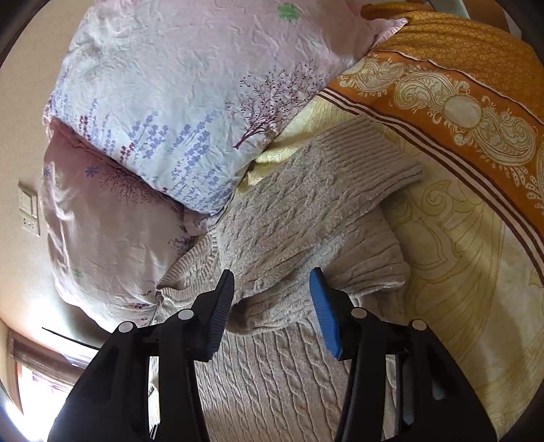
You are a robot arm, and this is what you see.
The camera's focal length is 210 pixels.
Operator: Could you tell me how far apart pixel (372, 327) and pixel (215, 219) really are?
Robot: roughly 11.8 in
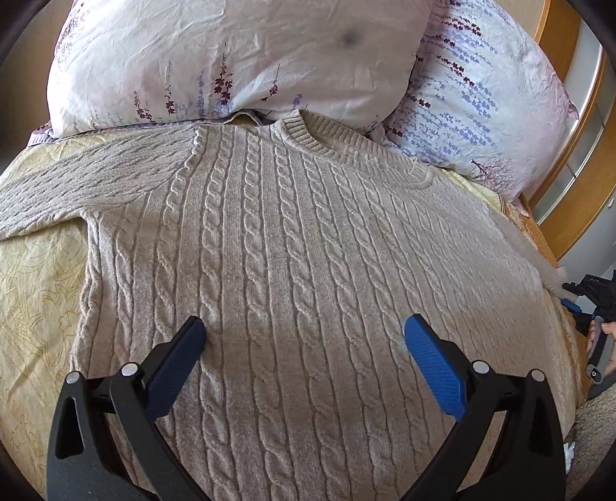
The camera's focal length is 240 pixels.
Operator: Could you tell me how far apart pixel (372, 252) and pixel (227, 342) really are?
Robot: roughly 4.6 in
